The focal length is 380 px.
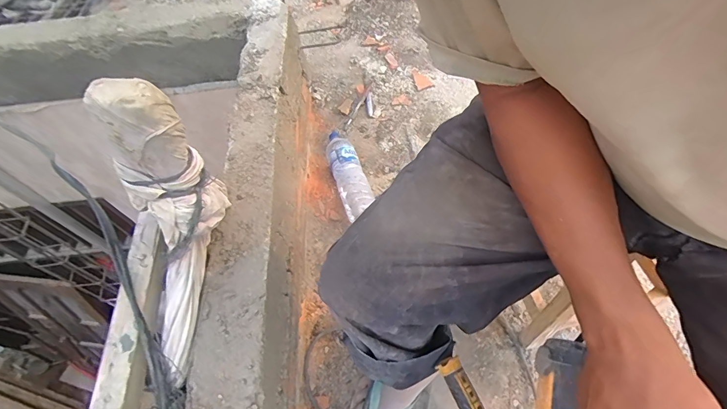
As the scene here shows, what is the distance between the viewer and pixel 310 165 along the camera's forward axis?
107.8cm

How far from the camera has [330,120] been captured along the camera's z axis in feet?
4.08

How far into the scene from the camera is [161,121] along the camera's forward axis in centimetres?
43.9

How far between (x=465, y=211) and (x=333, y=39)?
1.33 metres

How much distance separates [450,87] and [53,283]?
2.36m

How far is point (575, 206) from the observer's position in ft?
1.00

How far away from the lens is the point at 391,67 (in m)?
1.35

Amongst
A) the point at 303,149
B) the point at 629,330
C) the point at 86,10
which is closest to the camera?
the point at 629,330

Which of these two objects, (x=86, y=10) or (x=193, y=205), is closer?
(x=193, y=205)

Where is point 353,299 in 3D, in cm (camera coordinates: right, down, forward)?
(-0.9, 9.1, 36.7)

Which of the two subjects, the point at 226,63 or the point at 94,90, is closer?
the point at 94,90

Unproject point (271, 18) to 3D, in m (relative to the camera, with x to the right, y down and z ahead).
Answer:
(-0.242, -0.493, 0.988)

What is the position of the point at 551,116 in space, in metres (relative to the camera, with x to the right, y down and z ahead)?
(0.159, -0.075, 0.310)

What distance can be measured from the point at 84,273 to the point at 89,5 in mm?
1314

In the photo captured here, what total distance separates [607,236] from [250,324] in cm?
49.1

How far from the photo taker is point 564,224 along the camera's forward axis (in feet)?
1.00

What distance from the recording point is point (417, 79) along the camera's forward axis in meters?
1.32

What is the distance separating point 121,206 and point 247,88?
3.638 ft

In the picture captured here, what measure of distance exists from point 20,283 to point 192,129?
179.8 cm

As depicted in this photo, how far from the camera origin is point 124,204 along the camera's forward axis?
1627 millimetres

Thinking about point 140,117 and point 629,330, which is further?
point 140,117

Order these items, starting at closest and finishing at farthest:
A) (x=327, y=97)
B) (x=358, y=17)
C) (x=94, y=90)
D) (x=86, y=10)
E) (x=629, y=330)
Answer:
1. (x=629, y=330)
2. (x=94, y=90)
3. (x=327, y=97)
4. (x=358, y=17)
5. (x=86, y=10)

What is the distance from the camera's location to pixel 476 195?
1.196 feet
